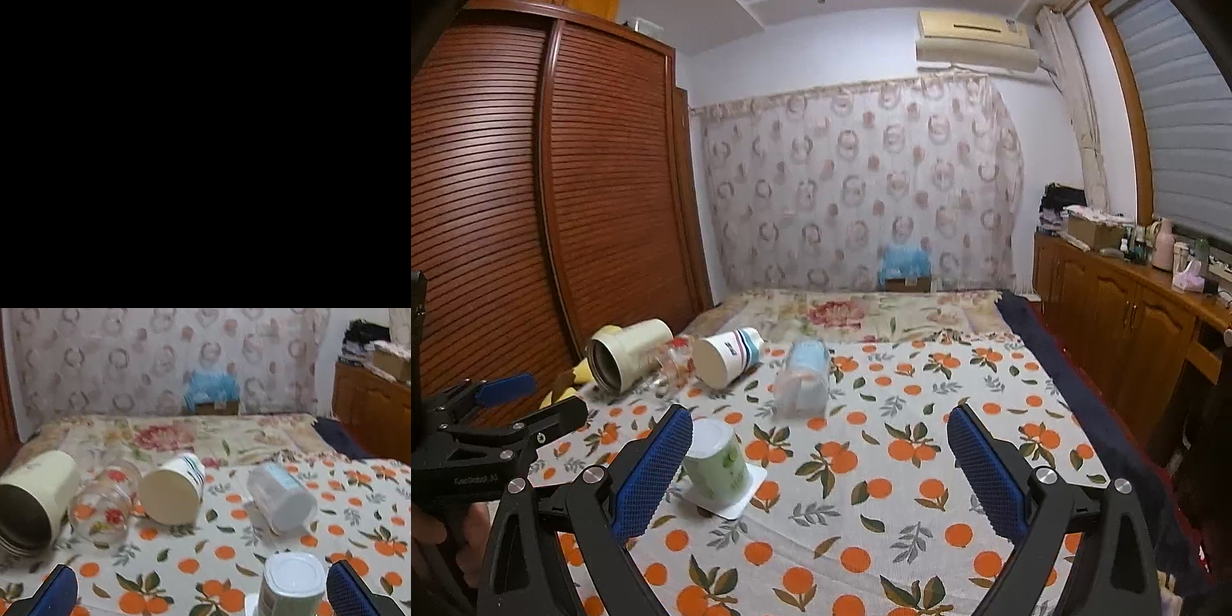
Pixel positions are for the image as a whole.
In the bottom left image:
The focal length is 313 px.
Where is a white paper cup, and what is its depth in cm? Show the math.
Location: (173, 493)
Endpoints: (137, 485), (203, 492)
Span in pixels = √((203 - 137)² + (492 - 485)²) = 66 px
Physical span ≈ 7.4 cm
Distance = focal length · physical span / span in pixels = 313 · 7.4 / 66 = 35.1 cm
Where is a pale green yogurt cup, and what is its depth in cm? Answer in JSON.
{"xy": [292, 598], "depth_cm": 19.1}
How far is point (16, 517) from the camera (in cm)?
32.1
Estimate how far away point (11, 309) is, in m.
1.677
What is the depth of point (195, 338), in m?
2.005
